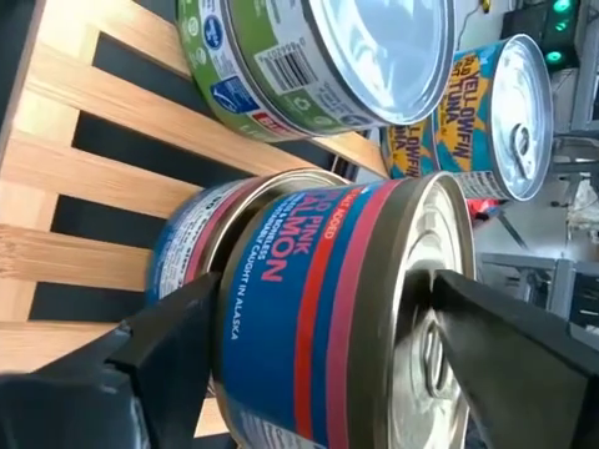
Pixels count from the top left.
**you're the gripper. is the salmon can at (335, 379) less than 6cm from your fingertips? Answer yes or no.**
yes

